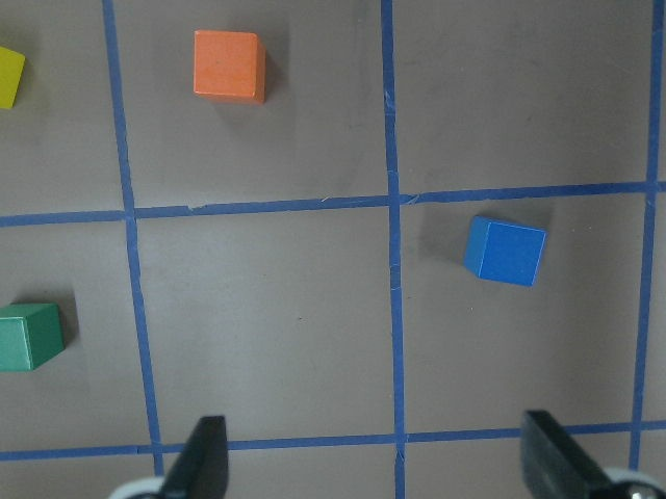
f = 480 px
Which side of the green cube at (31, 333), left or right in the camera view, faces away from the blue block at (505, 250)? left
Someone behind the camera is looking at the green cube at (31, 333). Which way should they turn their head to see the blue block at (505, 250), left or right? right
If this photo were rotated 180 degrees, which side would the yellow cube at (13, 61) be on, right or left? right
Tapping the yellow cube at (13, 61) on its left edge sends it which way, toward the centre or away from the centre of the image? toward the centre
